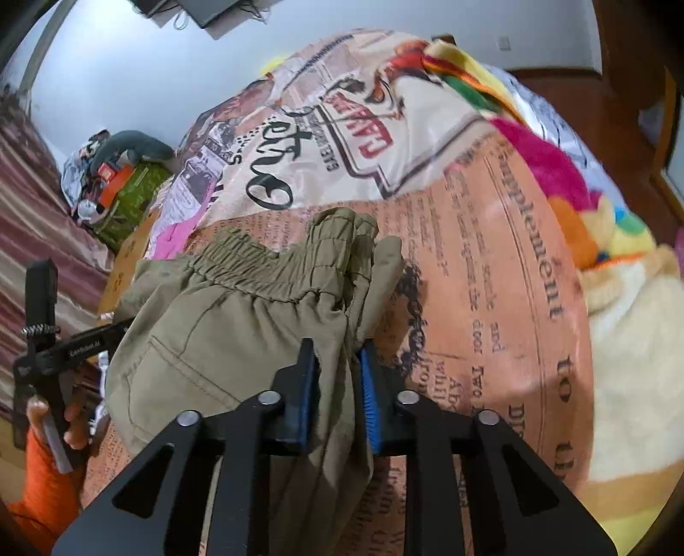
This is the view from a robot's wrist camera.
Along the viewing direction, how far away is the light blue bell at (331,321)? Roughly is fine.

I can't tell, because I don't see any light blue bell.

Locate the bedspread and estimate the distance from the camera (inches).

(492,257), 6 inches

